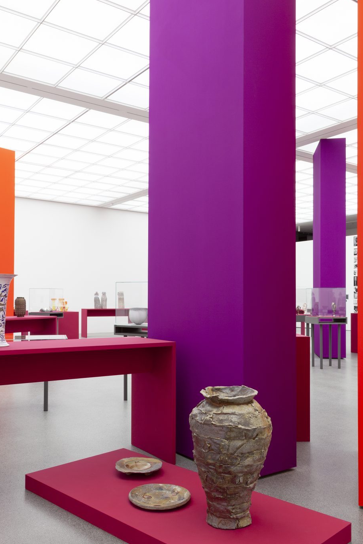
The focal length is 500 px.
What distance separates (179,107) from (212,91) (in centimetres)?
31

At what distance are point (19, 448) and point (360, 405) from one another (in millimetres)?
2109

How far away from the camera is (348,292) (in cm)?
1424

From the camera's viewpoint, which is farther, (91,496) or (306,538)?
(91,496)

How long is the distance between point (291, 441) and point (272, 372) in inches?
17.4

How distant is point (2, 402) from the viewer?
4598mm

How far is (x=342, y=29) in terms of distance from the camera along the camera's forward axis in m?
5.20

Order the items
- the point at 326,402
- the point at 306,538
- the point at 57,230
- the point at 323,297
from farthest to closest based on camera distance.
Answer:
the point at 57,230 → the point at 323,297 → the point at 326,402 → the point at 306,538

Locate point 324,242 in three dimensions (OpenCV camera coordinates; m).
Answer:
(2.37, -0.48, 8.23)

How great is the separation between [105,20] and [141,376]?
372 cm

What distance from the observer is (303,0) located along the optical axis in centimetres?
476

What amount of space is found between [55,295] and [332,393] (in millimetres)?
7143

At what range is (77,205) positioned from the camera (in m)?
13.7

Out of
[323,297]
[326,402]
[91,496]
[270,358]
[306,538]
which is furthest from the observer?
[323,297]

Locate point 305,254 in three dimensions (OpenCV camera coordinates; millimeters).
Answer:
(3980, -545, 15937)

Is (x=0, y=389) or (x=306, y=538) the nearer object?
(x=306, y=538)

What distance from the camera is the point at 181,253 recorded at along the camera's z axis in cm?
300

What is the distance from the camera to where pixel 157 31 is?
332 centimetres

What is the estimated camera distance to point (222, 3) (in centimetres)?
279

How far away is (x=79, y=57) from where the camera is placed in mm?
5761

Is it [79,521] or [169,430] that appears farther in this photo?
[169,430]

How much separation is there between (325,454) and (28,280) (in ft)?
35.5

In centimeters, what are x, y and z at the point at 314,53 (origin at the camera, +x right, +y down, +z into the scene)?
(148, -242, 559)
